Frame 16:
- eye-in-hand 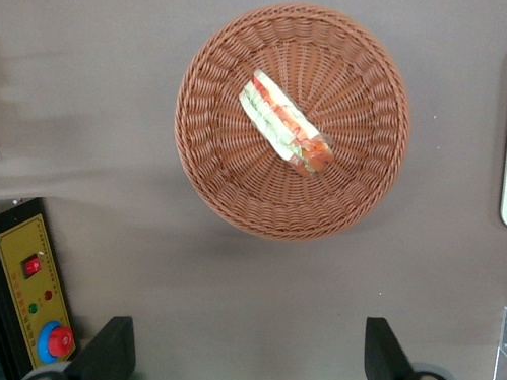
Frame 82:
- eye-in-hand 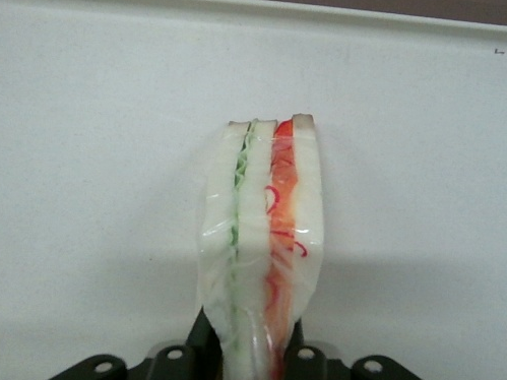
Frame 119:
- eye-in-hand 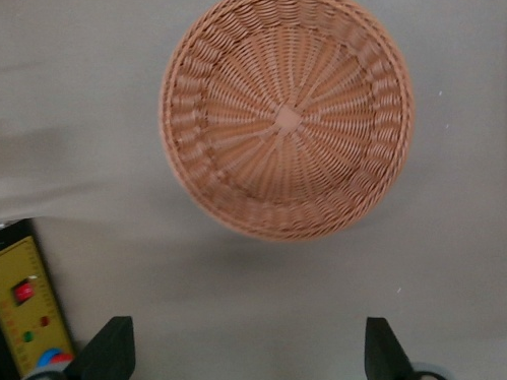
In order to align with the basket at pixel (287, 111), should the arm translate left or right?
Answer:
right
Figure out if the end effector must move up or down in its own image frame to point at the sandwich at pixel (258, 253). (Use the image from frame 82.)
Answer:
up
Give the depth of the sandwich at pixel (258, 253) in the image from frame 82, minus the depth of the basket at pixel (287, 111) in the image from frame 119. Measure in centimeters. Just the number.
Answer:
-35.9
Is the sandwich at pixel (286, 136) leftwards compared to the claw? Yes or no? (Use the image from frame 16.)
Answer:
no
